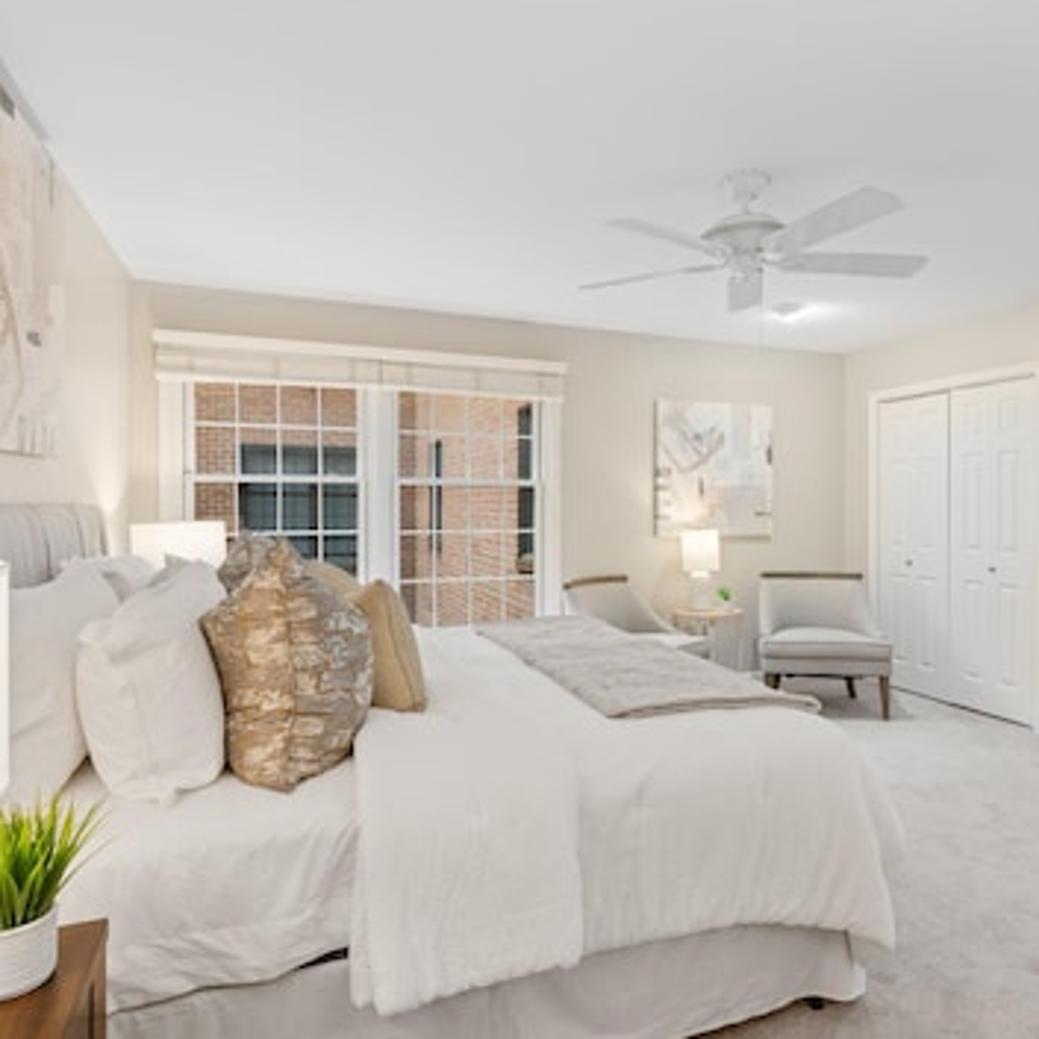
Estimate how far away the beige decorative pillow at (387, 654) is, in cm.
207.9
